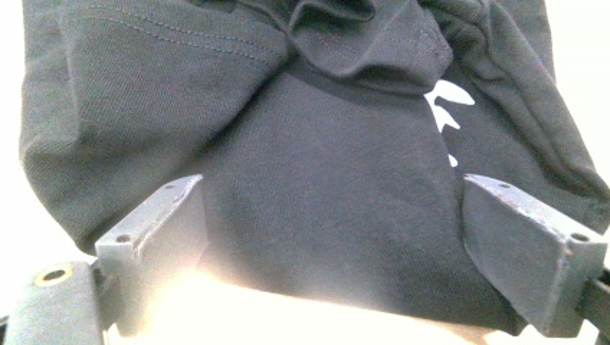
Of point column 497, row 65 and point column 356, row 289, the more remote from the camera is point column 497, row 65.
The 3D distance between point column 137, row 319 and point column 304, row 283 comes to 4 cm.
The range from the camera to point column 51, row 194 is 9 cm.
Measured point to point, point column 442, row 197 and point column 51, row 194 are 11 cm apart.
